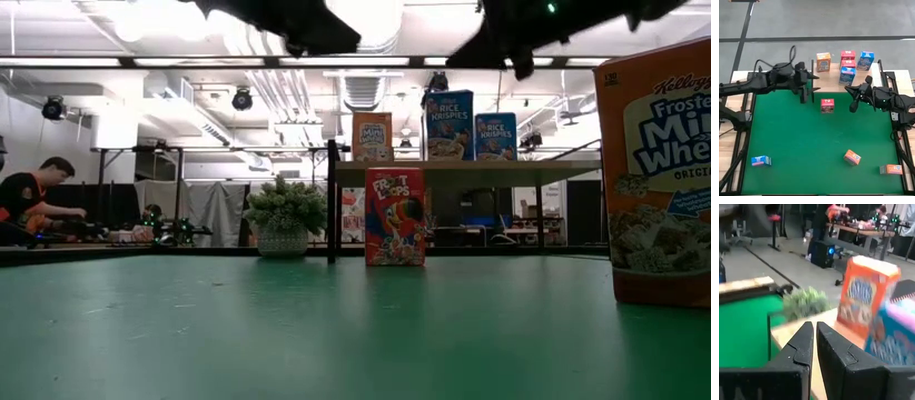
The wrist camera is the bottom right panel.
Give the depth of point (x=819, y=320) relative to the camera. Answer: approx. 0.35 m
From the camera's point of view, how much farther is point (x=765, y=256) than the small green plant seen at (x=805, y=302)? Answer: approx. 3.70 m
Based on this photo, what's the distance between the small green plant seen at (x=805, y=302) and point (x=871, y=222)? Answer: approx. 3.30 m
